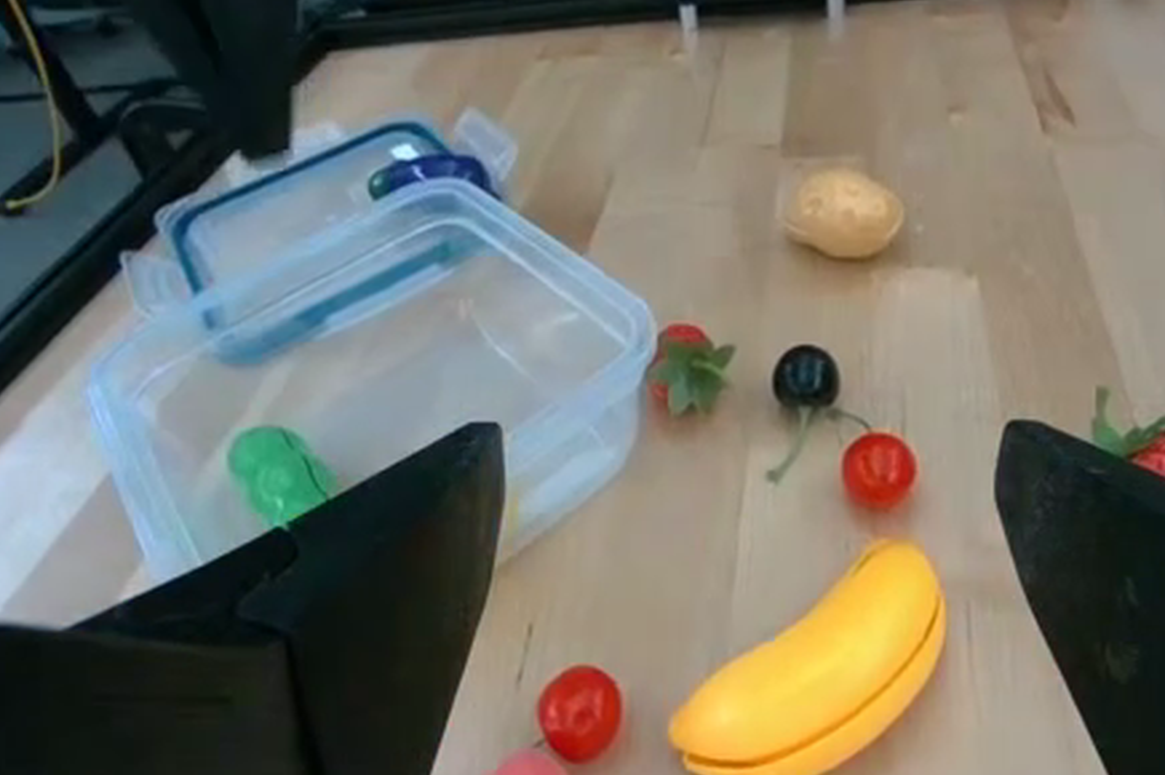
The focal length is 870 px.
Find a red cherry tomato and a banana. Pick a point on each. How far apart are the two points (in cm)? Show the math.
Red cherry tomato: pixel (578, 698), depth ≈ 24.6 cm
Banana: pixel (810, 696), depth ≈ 22.8 cm
Gap across the image ≈ 6.4 cm
Depth gap = 24.6 - 22.8 = 1.8 cm
Distance = sqrt(gap across the image^2 + depth gap^2) = sqrt(6.4^2 + 1.8^2) = 6.6 cm
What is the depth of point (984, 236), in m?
0.404
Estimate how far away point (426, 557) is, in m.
0.086
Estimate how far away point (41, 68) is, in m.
2.347
